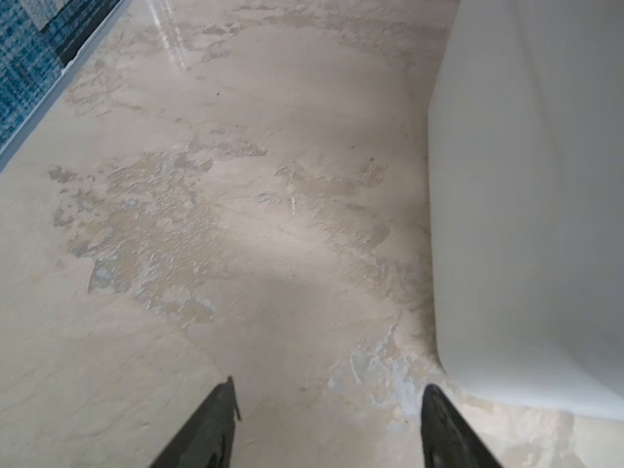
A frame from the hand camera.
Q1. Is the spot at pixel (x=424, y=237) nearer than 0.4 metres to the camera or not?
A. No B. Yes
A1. B

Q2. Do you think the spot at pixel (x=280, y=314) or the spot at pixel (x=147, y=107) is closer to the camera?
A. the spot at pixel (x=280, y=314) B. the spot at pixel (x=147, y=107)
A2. A

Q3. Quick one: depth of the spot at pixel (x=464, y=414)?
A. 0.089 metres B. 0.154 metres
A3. B

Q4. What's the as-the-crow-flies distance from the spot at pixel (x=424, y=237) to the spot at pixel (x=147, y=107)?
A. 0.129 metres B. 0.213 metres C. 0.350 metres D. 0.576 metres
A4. B

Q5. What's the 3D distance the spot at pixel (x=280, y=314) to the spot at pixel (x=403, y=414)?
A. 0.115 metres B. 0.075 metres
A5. B

